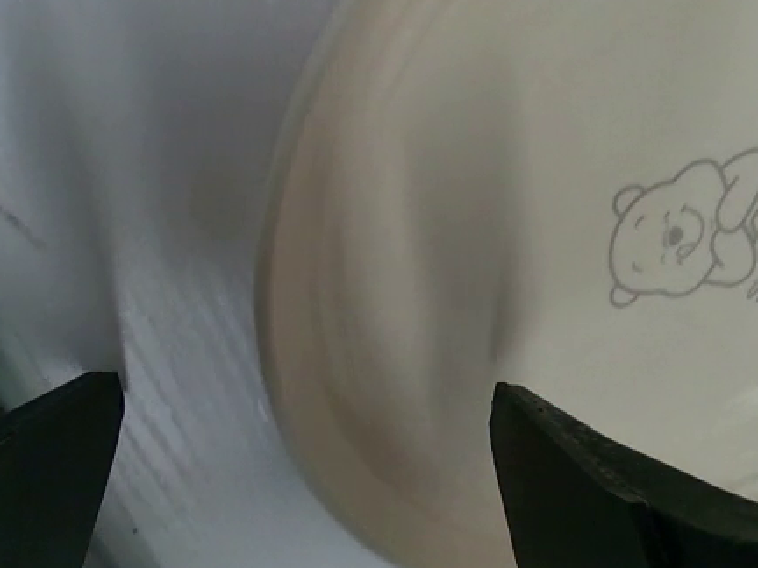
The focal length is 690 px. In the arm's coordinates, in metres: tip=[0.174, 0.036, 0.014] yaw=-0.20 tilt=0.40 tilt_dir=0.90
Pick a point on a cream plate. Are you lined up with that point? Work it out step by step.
Cream plate: at (592, 241)
Where the gripper would land: (299, 393)
Error right in the image ≈ 0.064 m
Error up in the image ≈ 0.029 m
Image right, in the arm's axes = (cos(yaw), sin(yaw)) = (cos(-0.20), sin(-0.20)) = (0.980, -0.199)
Image up, in the arm's axes = (-sin(yaw), cos(yaw)) = (0.199, 0.980)
Move = error right * image right + error up * image up = 0.064 * (0.980, -0.199) + 0.029 * (0.199, 0.980) = (0.068, 0.016) m
New position = tip + move = (0.174, 0.036) + (0.068, 0.016) = (0.242, 0.052) m
Length of the move = sqrt(0.068^2 + 0.016^2) = 0.070 m
Lined up (within 0.02 m)? 0.070 >= 0.02, so no
